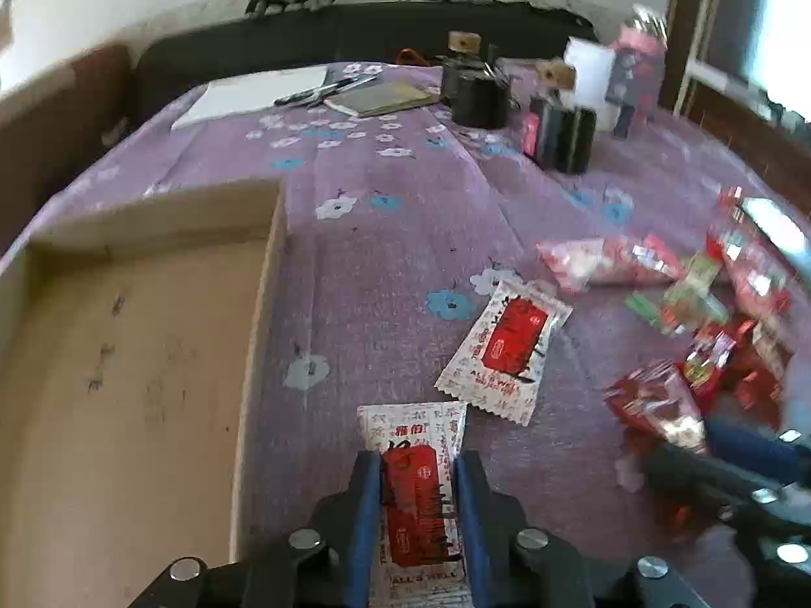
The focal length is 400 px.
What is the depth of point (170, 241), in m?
0.20
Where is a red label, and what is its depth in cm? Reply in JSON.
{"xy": [513, 339], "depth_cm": 16.4}
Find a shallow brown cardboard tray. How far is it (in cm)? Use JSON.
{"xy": [88, 420], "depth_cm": 13.2}
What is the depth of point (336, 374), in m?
0.16
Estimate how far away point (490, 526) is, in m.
0.08
